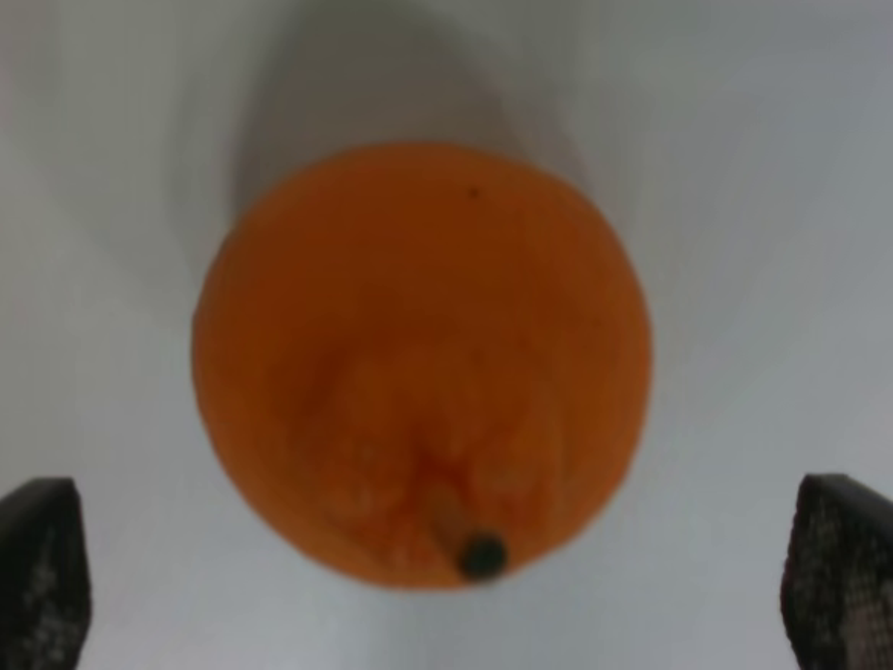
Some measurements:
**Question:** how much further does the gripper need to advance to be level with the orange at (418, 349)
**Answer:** 0.026 m

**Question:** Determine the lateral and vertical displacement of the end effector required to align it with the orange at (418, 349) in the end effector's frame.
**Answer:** 0.002 m left; 0.016 m up

